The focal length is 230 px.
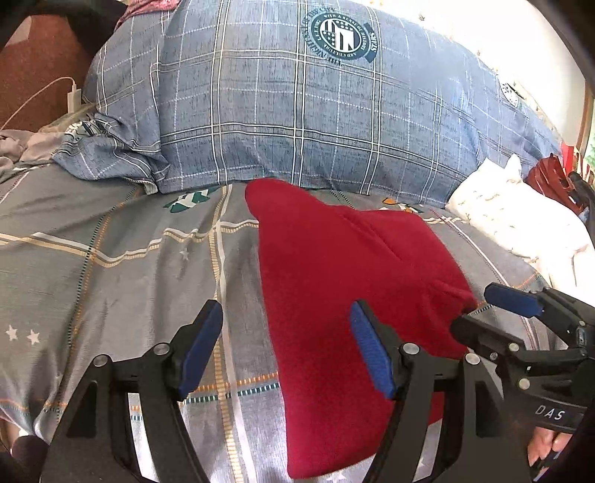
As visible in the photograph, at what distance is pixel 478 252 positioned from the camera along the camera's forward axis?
309 millimetres

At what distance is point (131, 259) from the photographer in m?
0.25

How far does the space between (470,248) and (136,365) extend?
0.47m

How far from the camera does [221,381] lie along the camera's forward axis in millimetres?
153

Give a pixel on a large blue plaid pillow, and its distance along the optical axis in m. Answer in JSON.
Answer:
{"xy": [298, 112], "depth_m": 0.350}

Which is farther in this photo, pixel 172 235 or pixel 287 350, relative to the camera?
pixel 172 235

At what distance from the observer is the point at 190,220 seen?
0.966 ft

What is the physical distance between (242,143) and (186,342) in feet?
1.15

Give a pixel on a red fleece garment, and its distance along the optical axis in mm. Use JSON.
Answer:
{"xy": [346, 282], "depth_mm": 164}

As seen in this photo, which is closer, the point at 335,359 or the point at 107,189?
the point at 335,359

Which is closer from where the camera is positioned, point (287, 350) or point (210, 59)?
point (287, 350)

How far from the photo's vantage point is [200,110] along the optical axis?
332mm

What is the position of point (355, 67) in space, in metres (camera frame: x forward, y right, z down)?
(0.324, 0.130, -0.331)

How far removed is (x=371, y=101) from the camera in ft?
1.17

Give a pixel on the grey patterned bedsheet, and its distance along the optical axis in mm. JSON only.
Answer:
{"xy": [112, 268], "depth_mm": 232}

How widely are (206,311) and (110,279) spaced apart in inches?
8.54

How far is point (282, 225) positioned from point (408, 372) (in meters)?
0.16

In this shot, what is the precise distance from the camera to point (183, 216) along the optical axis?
0.30 meters

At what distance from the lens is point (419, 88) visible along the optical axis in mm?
340

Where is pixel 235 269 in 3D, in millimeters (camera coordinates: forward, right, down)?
(247, -56, 29)
